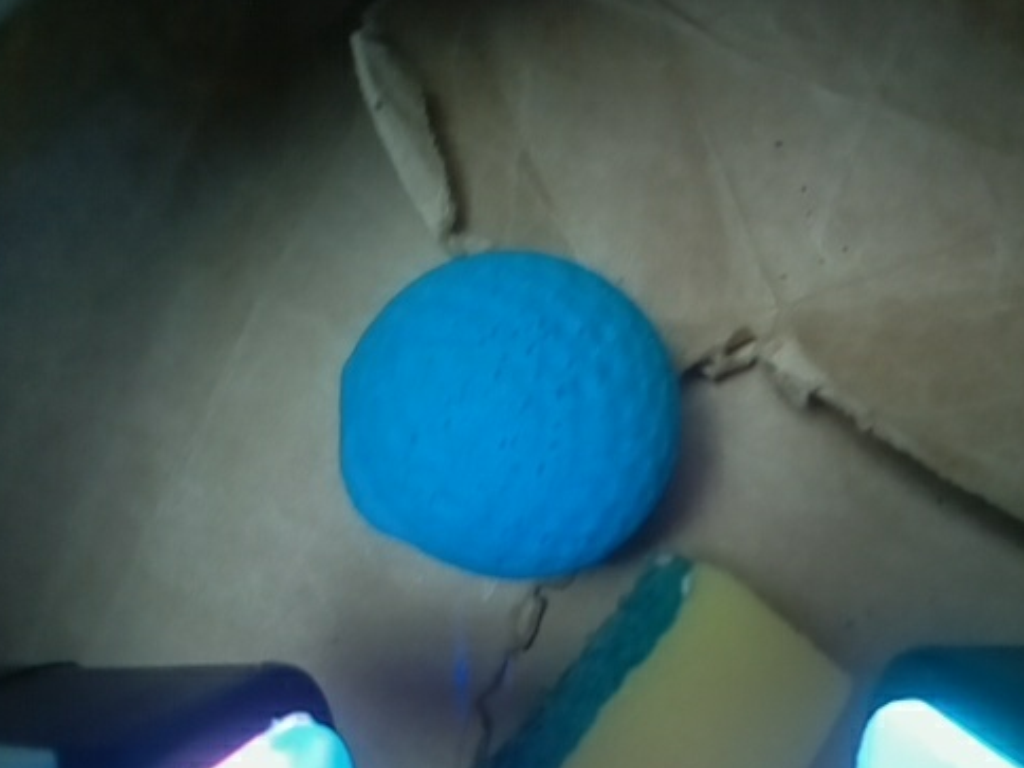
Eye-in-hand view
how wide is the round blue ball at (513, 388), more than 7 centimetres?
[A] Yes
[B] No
B
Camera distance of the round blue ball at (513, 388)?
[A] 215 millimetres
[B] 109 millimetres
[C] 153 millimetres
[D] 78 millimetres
D
